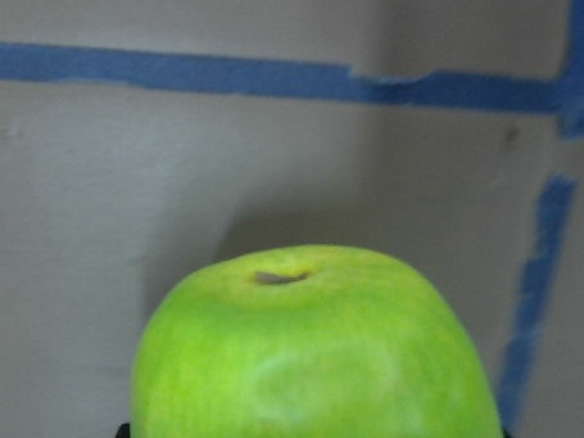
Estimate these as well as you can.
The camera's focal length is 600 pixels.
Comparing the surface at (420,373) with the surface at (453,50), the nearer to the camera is the surface at (420,373).
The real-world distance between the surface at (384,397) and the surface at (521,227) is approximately 8.2 cm.
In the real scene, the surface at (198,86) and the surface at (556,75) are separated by 9.9 cm, point to point.
